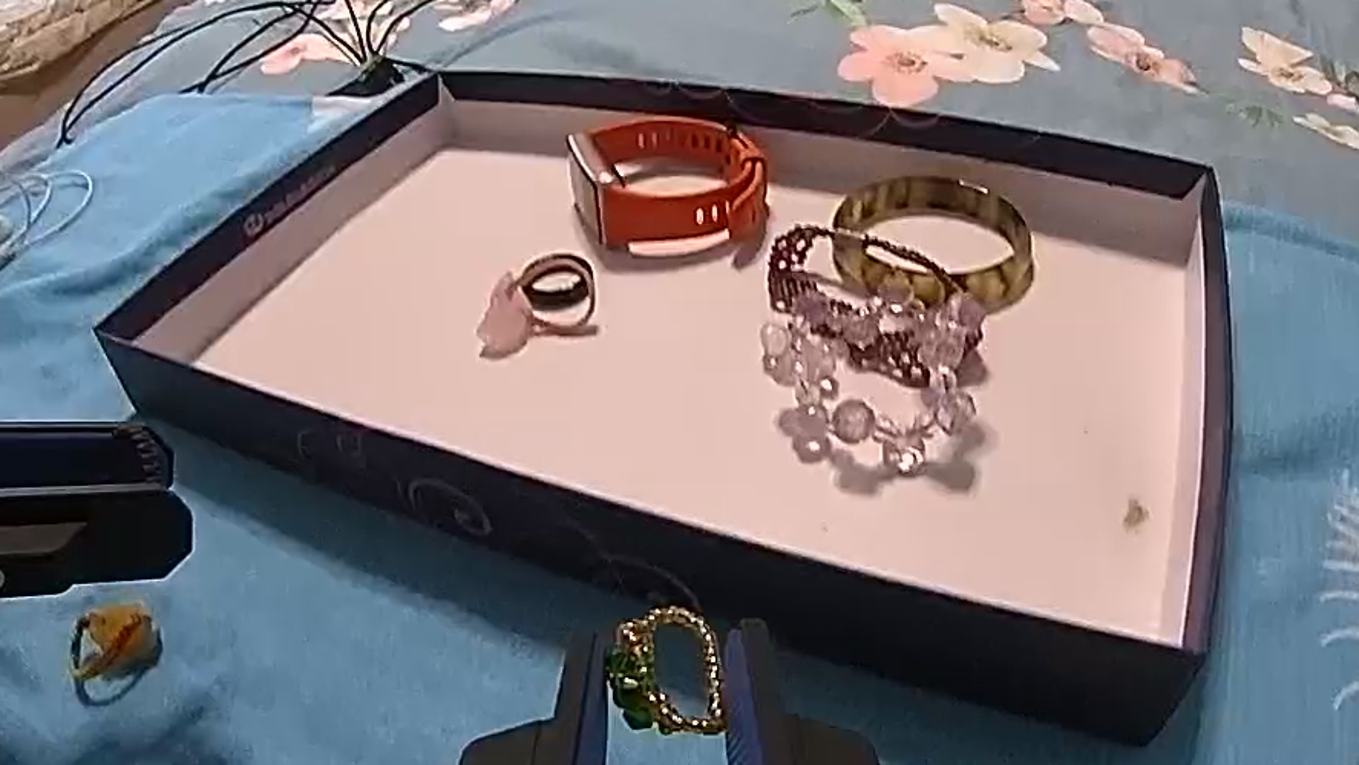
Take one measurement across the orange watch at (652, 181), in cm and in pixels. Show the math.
Physical size ≈ 6.1 cm
Edges: (574, 188), (766, 172)
Apparent size = √((766 - 574)² + (188 - 172)²) = 193 px
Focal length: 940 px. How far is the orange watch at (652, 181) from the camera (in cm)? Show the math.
Depth = focal length × physical size / apparent size = 940 × 6.1 / 193 = 29.7 cm
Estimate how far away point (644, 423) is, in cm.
23.7
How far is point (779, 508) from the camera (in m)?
0.212
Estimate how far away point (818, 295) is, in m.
0.262
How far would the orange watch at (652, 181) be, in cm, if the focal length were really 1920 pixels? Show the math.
Depth = focal length × physical size / apparent size = 1920 × 6.1 / 193 = 60.7 cm
